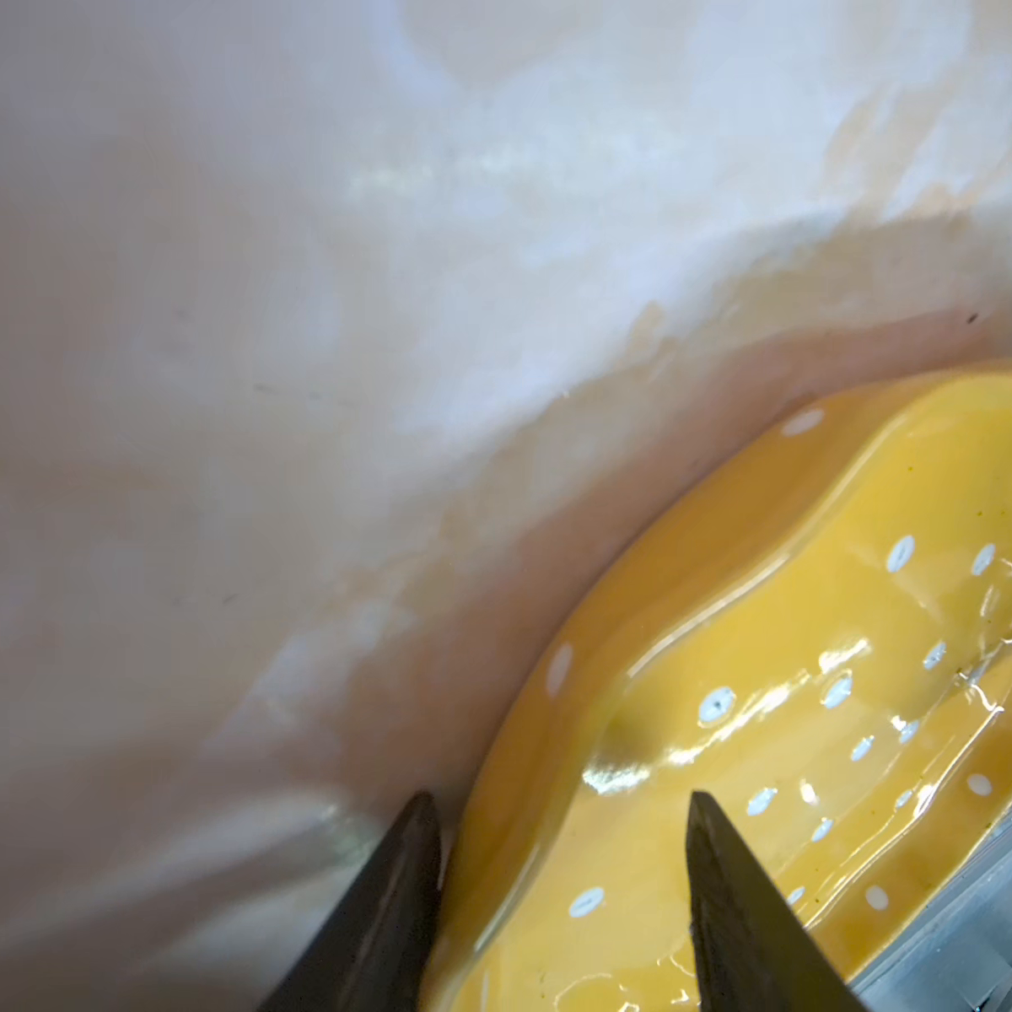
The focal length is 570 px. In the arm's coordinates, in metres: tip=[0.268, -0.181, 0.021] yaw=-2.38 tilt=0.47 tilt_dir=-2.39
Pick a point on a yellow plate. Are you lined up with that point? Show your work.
Yellow plate: at (837, 644)
Spot straight below the gripper: (529, 764)
Error right in the image ≈ 0.068 m
Error up in the image ≈ 0.007 m
Image right, in the arm's axes = (cos(yaw), sin(yaw)) = (cos(-2.38), sin(-2.38)) = (-0.724, -0.690)
Image up, in the arm's axes = (-sin(yaw), cos(yaw)) = (0.690, -0.724)
Move = error right * image right + error up * image up = 0.068 * (-0.724, -0.690) + 0.007 * (0.690, -0.724) = (-0.044, -0.052) m
Goal = tip + move = (0.268, -0.181) + (-0.044, -0.052) = (0.224, -0.233) m
Distance to move = sqrt((-0.044)^2 + (-0.052)^2) = 0.068 m
Lined up (within 0.02 m)? 0.068 >= 0.02, so no
